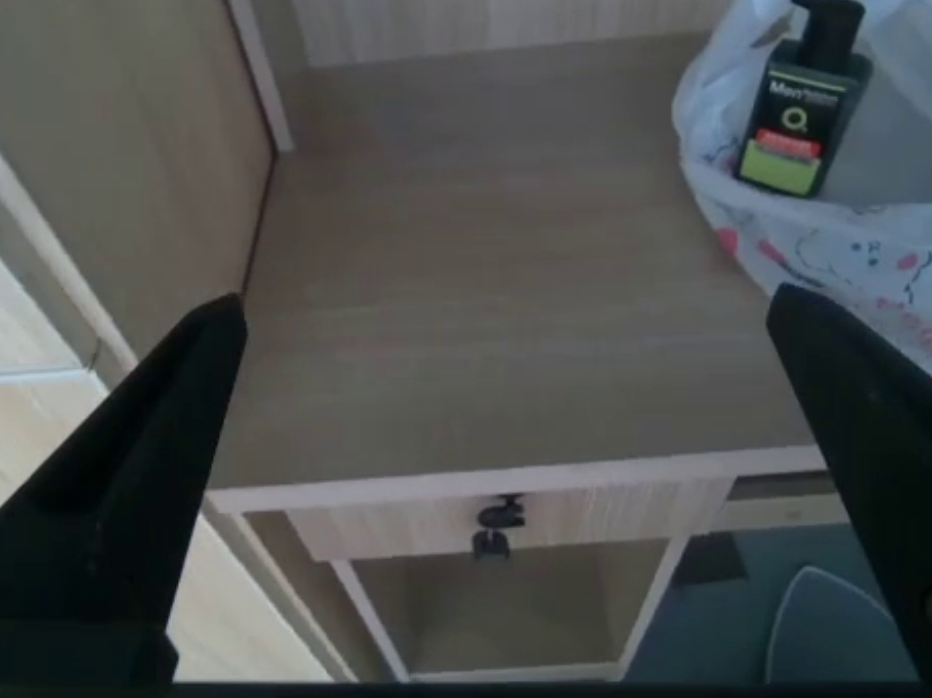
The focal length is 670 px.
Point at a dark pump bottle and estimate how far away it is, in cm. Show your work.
Location: (818, 74)
Edge pixels: (764, 77), (852, 111)
Apparent size = √((852 − 764)² + (111 − 77)²) = 94 px
True size ≈ 5.7 cm
Distance from the camera = focal length × true size ÷ apparent size = 670 × 5.7 ÷ 94 = 40.6 cm
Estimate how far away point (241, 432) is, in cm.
39.6
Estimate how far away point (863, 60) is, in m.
0.407
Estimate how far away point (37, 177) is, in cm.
24.9
